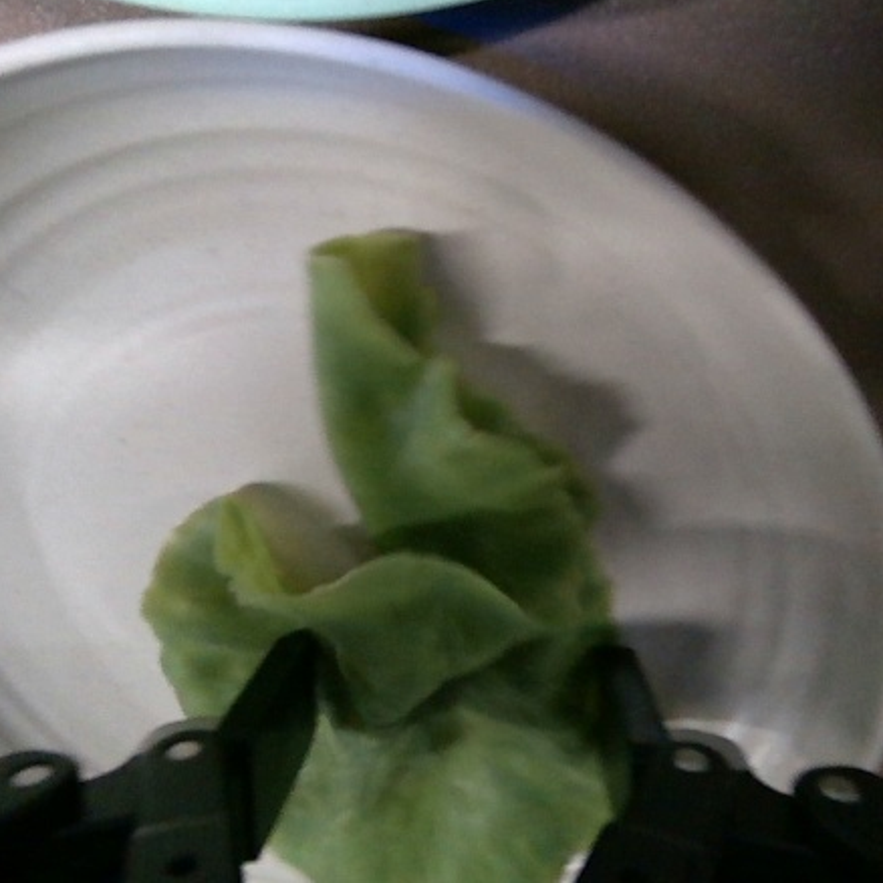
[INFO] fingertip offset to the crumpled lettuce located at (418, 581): Left: 0 cm / up: 4 cm / back: 5 cm
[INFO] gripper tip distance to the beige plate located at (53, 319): 11 cm
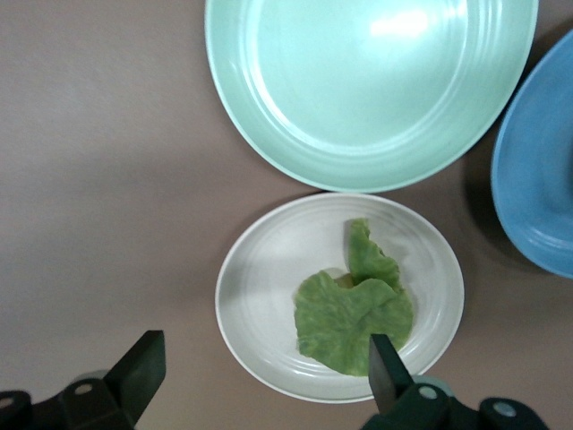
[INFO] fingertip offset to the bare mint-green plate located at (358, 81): Right: 6 cm / up: 15 cm / forward: 9 cm
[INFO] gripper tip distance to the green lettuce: 14 cm
